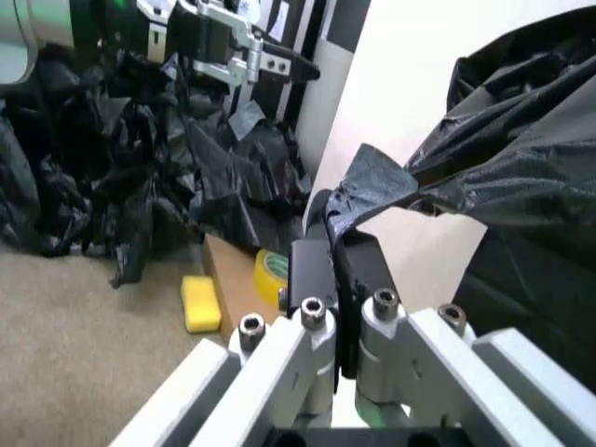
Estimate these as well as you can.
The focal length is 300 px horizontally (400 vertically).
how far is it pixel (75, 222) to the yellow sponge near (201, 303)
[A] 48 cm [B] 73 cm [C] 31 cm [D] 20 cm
C
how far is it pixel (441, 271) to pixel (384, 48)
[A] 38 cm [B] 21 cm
A
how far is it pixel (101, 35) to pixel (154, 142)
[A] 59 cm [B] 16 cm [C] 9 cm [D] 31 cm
A
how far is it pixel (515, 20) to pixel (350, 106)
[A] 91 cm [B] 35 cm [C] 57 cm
B
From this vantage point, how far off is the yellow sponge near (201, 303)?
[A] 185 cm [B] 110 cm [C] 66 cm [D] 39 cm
C
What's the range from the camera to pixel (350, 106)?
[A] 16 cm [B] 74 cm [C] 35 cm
B
